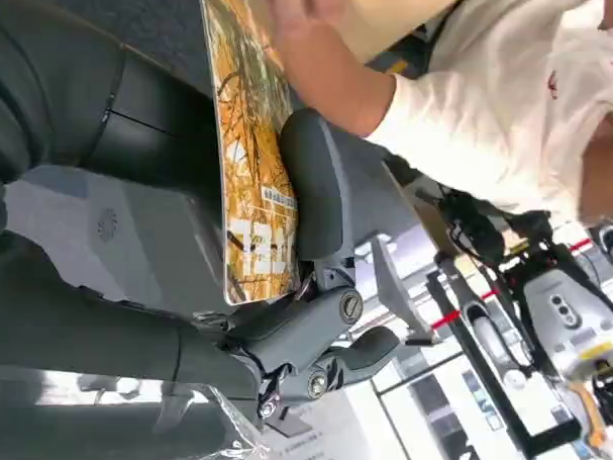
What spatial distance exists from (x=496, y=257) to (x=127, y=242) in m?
1.49

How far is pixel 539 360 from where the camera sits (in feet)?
5.86

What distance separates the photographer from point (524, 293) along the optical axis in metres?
1.75

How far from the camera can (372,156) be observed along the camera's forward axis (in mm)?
2457

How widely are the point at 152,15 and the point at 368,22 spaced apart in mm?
875

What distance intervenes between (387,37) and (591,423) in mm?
1674

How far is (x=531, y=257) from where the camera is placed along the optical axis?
6.007 feet

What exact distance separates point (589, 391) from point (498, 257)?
1.984 ft

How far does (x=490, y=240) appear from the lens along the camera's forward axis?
1895 millimetres

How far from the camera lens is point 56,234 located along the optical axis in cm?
181.8

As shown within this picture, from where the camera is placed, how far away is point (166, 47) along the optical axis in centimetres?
135.1

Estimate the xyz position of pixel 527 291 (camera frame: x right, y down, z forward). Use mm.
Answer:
(891, 248, 1745)

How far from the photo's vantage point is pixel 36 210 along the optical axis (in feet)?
5.46

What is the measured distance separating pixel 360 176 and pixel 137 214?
1.68 m

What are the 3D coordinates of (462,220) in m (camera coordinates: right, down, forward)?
(0.713, -0.041, 1.997)

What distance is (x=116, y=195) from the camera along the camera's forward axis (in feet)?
3.73

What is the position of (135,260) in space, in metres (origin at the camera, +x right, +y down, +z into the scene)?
(-0.423, 0.075, 1.083)

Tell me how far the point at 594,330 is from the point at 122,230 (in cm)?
166.8
